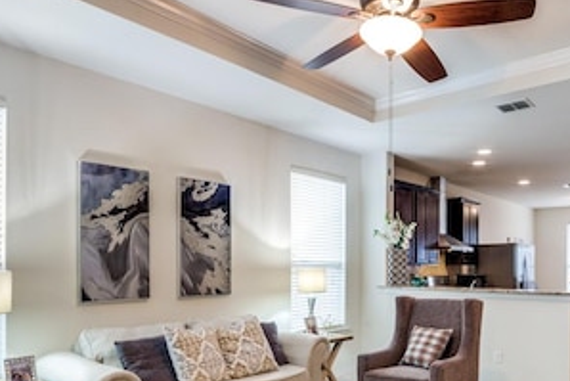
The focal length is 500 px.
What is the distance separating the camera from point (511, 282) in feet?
22.7

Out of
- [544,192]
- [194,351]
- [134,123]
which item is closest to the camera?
[194,351]

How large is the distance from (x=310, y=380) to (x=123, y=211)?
1.88 metres

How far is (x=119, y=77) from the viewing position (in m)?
4.02

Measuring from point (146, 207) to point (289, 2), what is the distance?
2106 mm

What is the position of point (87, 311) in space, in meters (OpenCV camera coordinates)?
(-1.35, 0.87, 3.68)

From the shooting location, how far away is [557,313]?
410 cm

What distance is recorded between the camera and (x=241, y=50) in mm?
3665

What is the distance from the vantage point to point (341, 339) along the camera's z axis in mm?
4277

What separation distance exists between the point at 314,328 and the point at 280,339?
0.60 meters

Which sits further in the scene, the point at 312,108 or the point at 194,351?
the point at 312,108

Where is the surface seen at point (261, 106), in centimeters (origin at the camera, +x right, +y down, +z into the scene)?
(-16, -67, 442)

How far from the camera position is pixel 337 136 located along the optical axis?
17.2ft

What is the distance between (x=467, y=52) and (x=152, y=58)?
2.17 metres

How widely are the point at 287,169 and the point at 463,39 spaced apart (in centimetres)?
224

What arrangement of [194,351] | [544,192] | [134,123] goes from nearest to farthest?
1. [194,351]
2. [134,123]
3. [544,192]

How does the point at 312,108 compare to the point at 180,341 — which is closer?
the point at 180,341

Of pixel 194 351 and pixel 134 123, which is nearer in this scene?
pixel 194 351

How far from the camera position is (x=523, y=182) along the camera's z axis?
7.55 meters

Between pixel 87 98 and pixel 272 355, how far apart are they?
89.6 inches

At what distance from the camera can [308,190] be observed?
5388 mm

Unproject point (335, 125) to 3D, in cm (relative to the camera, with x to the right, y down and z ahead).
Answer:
(52, -59, 485)

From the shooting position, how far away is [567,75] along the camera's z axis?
3440mm
